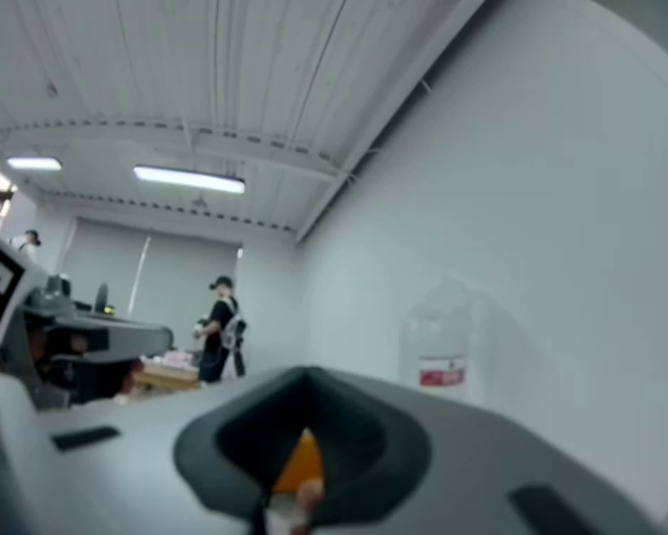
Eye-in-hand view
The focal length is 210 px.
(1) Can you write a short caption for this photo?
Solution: A gripper's low view across a bright white-walled workspace.
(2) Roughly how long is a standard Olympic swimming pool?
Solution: 50 metres
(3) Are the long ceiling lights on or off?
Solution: They are on.
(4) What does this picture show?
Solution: It shows a tilted view of a white room with ceiling lights, a person in a cap and dark clothes standing in the background, a clear plastic container by the wall, and dark gripper parts up close.
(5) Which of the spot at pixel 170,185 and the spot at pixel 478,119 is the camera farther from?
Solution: The spot at pixel 170,185.
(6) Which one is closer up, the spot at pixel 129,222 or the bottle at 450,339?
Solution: The bottle at 450,339.
